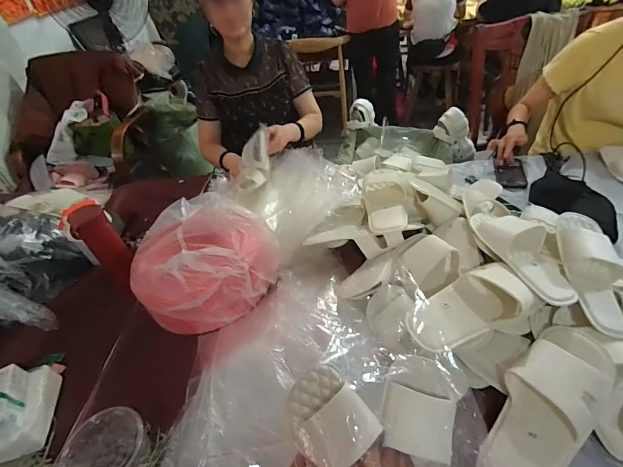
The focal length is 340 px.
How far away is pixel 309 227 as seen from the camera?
0.82 m

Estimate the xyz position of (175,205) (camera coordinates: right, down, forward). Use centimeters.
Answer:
(-31.4, -6.4, 79.8)

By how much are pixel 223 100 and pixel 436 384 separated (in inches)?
43.08

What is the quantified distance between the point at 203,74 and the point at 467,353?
1.15m

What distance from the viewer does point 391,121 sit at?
240.4 centimetres

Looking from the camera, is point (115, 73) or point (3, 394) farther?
point (115, 73)

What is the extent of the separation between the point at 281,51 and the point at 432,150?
639 mm

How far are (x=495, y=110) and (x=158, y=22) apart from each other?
7.305ft

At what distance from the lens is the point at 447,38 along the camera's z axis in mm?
2044

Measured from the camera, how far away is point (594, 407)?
0.46 meters

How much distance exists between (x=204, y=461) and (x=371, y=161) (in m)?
0.82

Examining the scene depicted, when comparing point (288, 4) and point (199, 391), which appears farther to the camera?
point (288, 4)

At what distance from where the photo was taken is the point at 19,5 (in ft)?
6.68

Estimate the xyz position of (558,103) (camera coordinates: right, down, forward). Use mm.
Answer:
(788, -414, 1057)

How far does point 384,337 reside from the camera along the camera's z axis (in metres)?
0.62

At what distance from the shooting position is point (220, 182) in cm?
109.7

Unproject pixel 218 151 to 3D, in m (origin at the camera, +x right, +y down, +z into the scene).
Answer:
(-0.333, -0.296, 1.235)

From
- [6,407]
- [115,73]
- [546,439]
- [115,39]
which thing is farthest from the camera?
[115,39]

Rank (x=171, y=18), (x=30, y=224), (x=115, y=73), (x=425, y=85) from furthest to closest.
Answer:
1. (x=425, y=85)
2. (x=171, y=18)
3. (x=115, y=73)
4. (x=30, y=224)

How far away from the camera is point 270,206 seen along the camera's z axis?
0.90 meters

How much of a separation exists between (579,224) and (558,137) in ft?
2.10

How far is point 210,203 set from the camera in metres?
0.80
